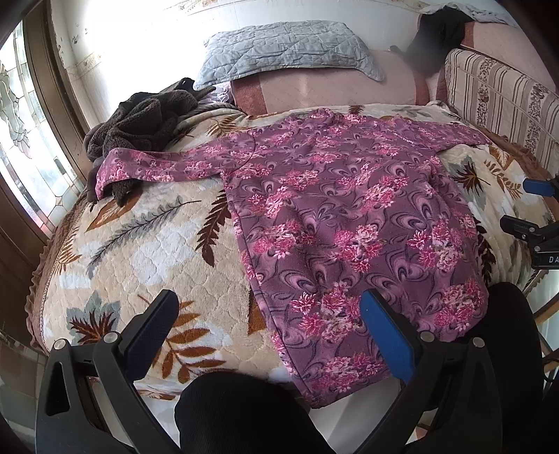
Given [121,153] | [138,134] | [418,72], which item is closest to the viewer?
[121,153]

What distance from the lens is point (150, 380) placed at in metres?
0.175

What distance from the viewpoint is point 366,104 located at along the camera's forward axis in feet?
1.991

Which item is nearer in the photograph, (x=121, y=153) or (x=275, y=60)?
(x=121, y=153)

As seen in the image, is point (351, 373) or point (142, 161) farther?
point (142, 161)

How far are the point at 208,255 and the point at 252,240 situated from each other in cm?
5.8

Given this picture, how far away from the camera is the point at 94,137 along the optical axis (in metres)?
0.440

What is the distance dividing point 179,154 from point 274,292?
39.9 cm

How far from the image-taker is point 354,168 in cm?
32.6

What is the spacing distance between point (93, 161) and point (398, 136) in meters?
0.884

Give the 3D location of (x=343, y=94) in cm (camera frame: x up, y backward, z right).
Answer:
(47.1, -61.4, 26.2)

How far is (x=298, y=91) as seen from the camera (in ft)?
2.015

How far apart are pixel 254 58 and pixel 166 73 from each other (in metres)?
0.534

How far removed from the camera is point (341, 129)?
44.6 cm

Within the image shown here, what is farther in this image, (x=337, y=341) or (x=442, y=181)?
(x=442, y=181)

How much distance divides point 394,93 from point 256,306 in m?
0.857

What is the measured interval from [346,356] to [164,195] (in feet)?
1.252

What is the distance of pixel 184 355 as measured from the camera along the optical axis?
0.190m

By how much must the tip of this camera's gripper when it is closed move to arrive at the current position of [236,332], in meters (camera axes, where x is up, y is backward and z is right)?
(-0.070, -0.065, -0.032)

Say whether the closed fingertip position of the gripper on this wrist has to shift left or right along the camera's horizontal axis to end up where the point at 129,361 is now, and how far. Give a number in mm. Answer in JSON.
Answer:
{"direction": "left", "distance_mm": 51}

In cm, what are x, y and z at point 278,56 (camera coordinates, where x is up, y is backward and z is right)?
(51.8, -49.3, 2.8)

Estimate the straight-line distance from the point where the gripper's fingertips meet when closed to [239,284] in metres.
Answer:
0.101

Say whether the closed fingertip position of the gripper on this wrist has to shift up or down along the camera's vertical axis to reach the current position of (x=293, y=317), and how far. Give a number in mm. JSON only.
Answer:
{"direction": "down", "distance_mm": 50}

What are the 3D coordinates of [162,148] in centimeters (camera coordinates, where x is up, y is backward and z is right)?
(22.8, -53.3, -30.4)

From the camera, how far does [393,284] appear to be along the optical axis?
196mm

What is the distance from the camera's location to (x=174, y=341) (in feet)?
0.637

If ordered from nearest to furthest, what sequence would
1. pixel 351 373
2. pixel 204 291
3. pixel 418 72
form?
pixel 351 373
pixel 204 291
pixel 418 72
